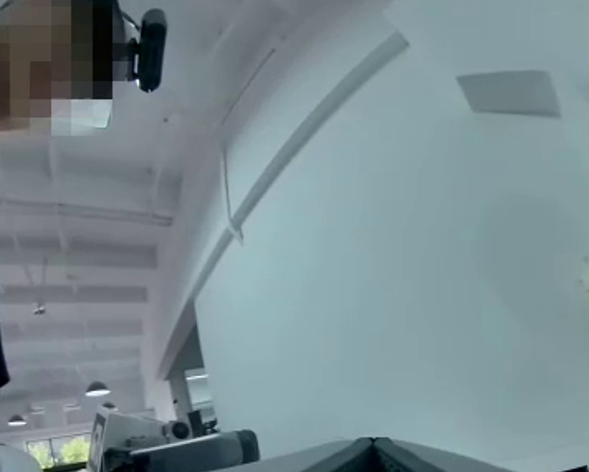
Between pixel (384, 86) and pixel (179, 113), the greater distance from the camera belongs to pixel (179, 113).
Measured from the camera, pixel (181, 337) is 284.9 cm away.
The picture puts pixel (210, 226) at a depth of 184.1 cm.
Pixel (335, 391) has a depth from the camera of 74.5 cm.
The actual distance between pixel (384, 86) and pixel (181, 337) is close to 308.3 cm.
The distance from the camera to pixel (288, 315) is 102.7 cm.
